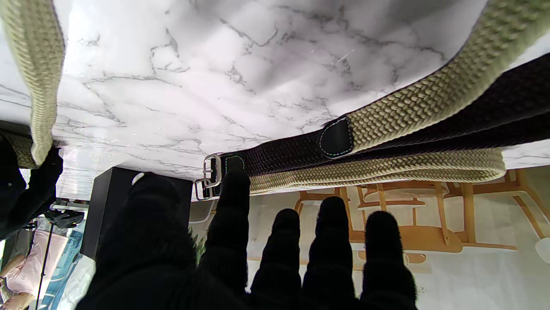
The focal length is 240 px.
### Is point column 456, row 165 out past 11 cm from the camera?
Yep

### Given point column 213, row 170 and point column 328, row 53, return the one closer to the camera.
Point column 328, row 53

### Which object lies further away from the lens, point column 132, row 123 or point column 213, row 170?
Point column 213, row 170

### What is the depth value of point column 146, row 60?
13.9 cm

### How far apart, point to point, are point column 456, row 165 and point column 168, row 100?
27.0 cm

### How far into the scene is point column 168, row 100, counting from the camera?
18.4 cm

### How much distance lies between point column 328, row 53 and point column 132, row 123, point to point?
19.0 cm

